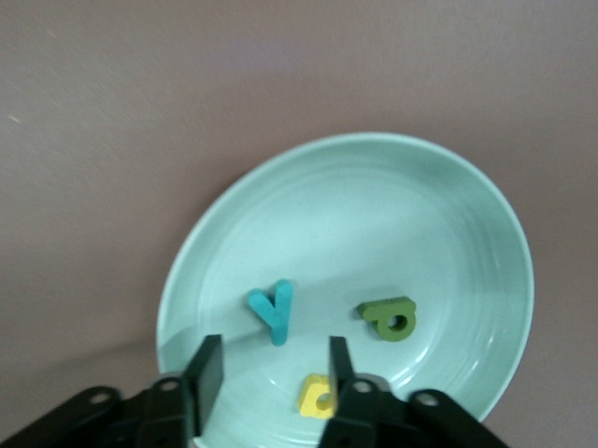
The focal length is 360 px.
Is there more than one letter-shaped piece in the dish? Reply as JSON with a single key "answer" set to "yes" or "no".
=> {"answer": "yes"}
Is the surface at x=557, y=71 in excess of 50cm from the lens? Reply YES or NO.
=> NO
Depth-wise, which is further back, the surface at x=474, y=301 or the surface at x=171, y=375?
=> The surface at x=474, y=301
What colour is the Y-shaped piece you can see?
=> Bright blue
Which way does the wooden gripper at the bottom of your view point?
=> The gripper is black and doesn't look wooden, and its jaws point up into the view.
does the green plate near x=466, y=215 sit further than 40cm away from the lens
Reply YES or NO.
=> NO
